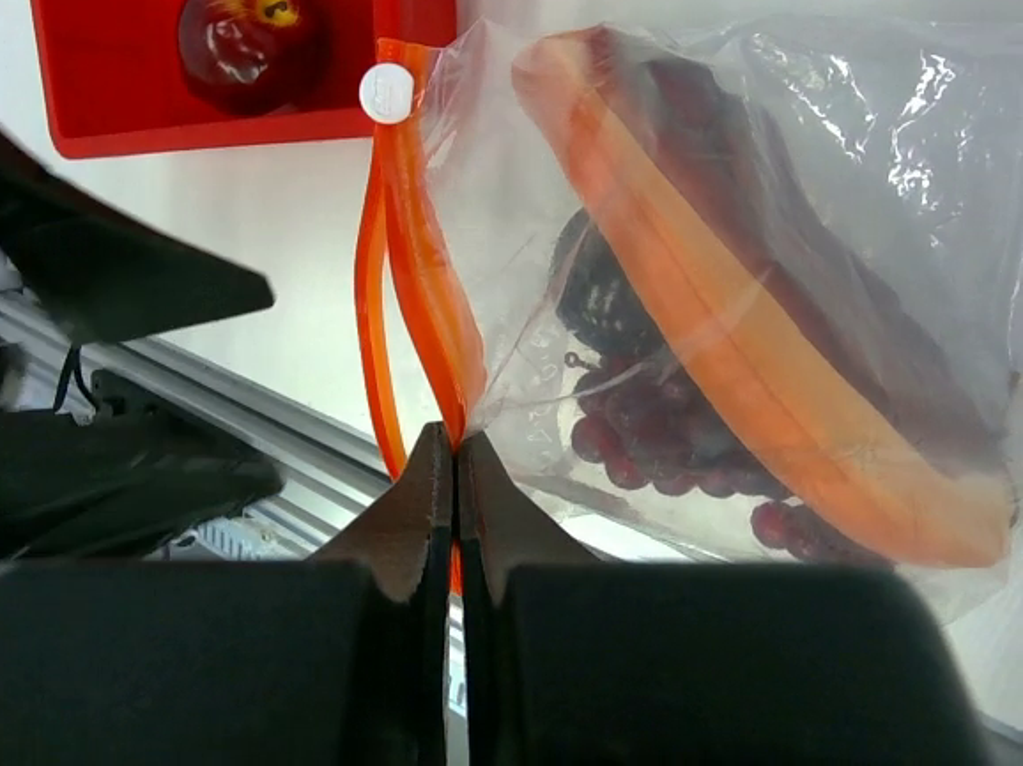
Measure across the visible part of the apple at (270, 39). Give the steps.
True span ≈ 7.4 cm
Endpoints: (177, 39), (321, 39)
Span in pixels = 321 − 177 = 144 px
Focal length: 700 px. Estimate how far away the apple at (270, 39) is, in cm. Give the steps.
Distance from the camera = focal length × true span / span in pixels = 700 × 7.4 / 144 = 36.0 cm
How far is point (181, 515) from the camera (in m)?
0.18
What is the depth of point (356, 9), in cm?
38.9
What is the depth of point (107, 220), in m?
0.21
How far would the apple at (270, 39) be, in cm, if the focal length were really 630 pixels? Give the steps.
Distance from the camera = focal length × true span / span in pixels = 630 × 7.4 / 144 = 32.4 cm
